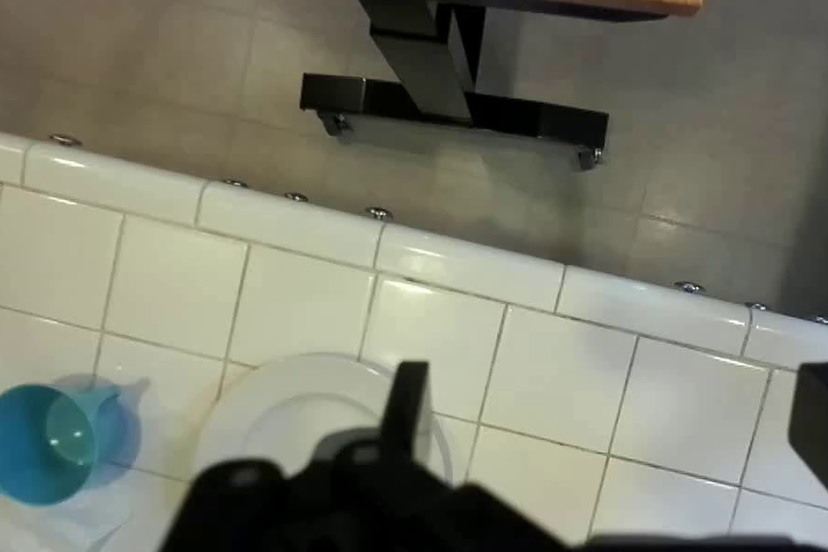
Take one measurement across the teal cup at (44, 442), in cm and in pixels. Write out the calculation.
Actual size ~ 9.5 cm
Opposite edges: (43, 505), (46, 385)
Apparent size = sqrt((46 - 43)**2 + (505 - 385)**2) = 120 px
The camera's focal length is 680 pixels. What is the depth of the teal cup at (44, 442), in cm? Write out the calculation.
Depth = focal length * actual size / apparent size = 680 * 9.5 / 120 = 53.8 cm
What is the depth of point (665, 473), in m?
0.57
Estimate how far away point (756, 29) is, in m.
1.43
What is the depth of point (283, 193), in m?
1.53
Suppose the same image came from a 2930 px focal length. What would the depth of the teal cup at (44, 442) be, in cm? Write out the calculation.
Depth = focal length * actual size / apparent size = 2930 * 9.5 / 120 = 232.0 cm
